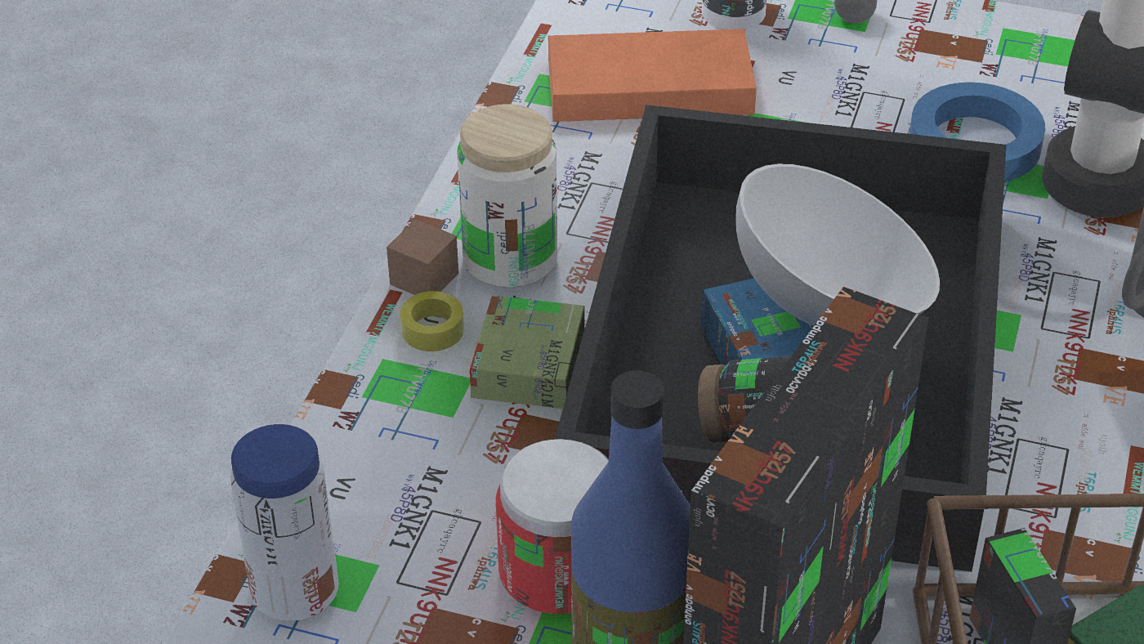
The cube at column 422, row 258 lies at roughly 1.63 m from the camera.
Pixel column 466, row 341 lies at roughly 1.62 m from the camera.
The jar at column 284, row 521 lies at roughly 1.34 m from the camera.
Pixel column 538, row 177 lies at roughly 1.59 m from the camera.
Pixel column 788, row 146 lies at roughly 1.71 m from the camera.
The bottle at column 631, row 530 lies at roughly 1.19 m from the camera.
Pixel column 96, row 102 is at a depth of 3.05 m.
